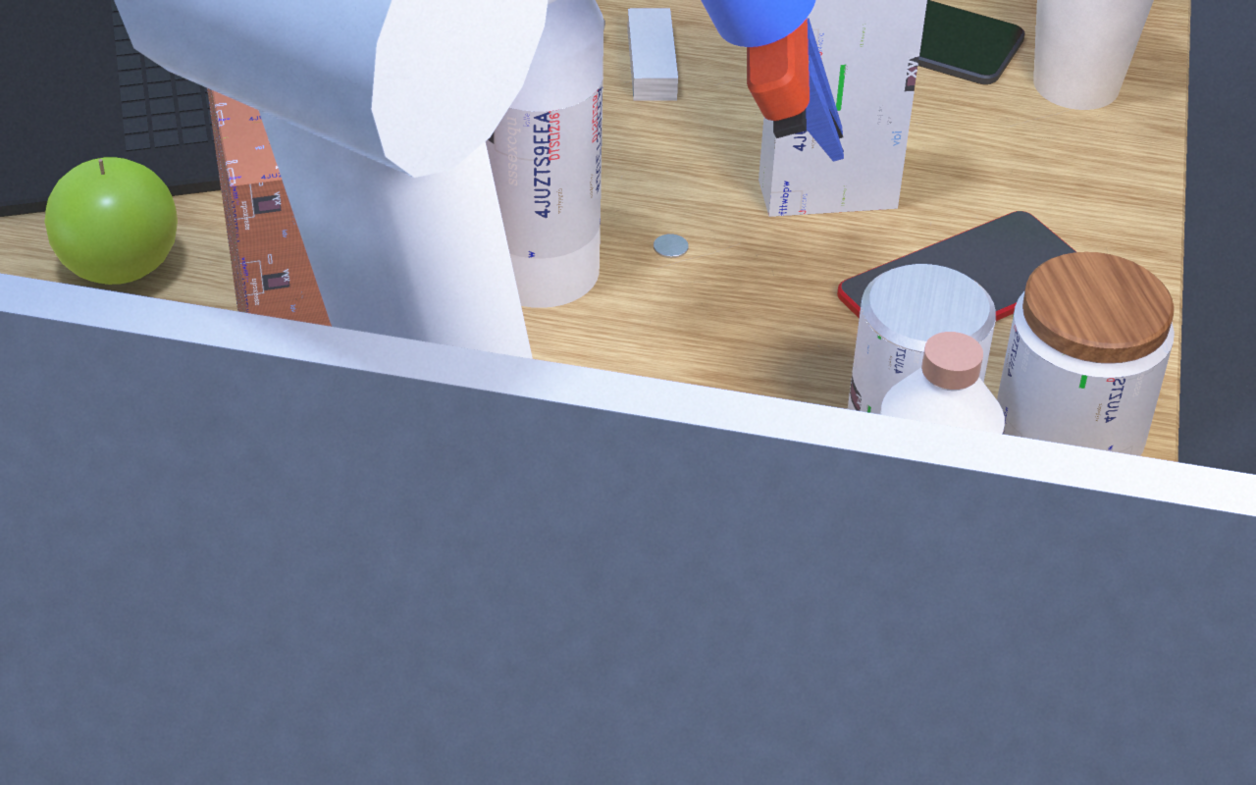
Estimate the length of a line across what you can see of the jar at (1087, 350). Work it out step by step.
True size ≈ 8.7 cm
Edges: (1010, 335), (1166, 366)
Size in pixels = √((1166 − 1010)² + (366 − 335)²) = 159 px
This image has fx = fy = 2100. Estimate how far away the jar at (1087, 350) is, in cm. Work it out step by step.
Depth = focal length × true size ÷ size in pixels = 2100 × 8.7 ÷ 159 = 114.9 cm
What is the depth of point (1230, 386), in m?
2.595
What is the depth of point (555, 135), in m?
1.228
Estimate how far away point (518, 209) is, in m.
1.266
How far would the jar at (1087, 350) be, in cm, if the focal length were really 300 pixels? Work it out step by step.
Depth = focal length × true size ÷ size in pixels = 300 × 8.7 ÷ 159 = 16.4 cm
